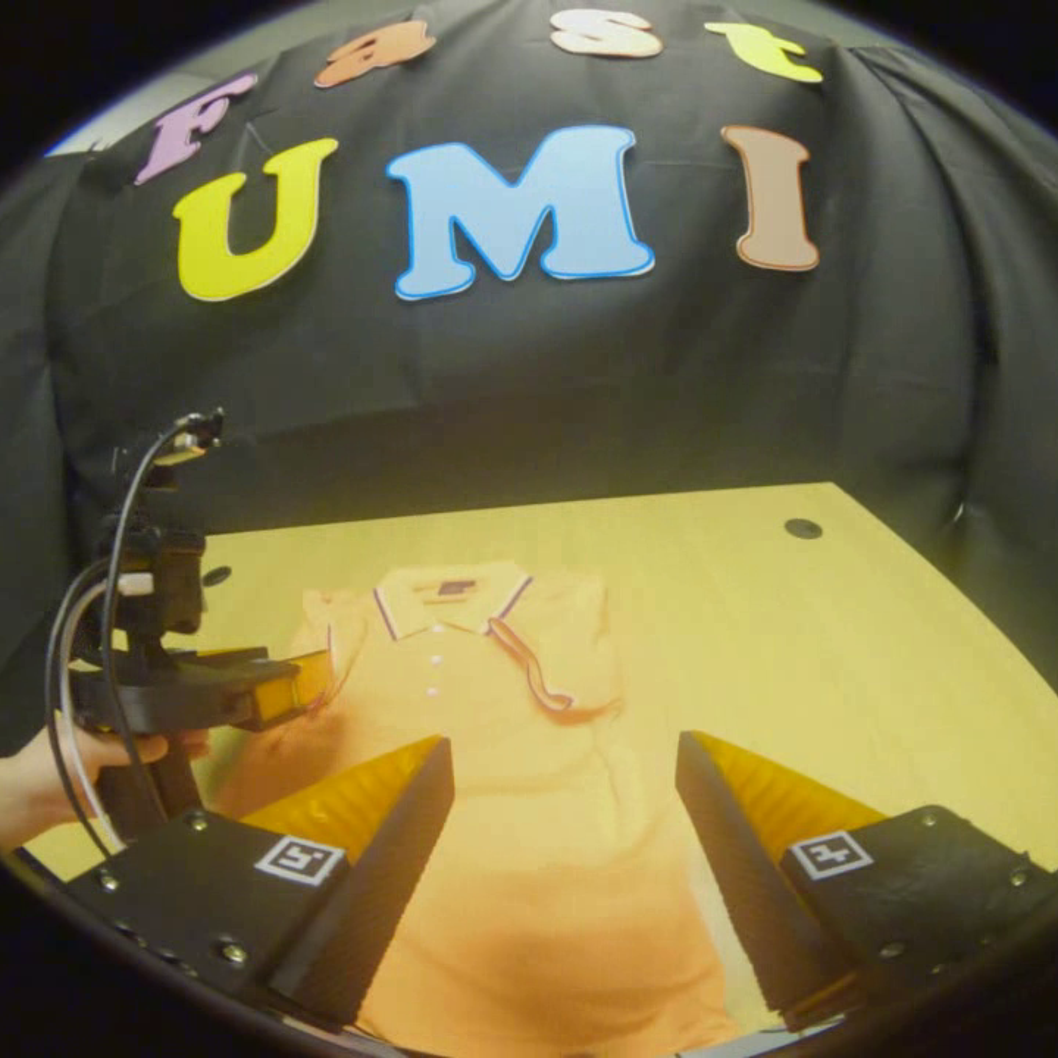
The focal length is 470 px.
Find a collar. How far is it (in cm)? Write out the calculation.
Position in the image: (498, 578)
Edge pixels: (378, 605), (519, 596)
Size in pixels = √((519 - 378)² + (605 - 596)²) = 141 px
Real size ≈ 15.2 cm
Distance = focal length · real size / size in pixels = 470 · 15.2 / 141 = 50.7 cm
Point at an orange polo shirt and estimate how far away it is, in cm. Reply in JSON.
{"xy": [570, 879], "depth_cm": 21.5}
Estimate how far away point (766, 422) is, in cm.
65.6
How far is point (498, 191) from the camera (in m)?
0.465
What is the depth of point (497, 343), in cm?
57.9
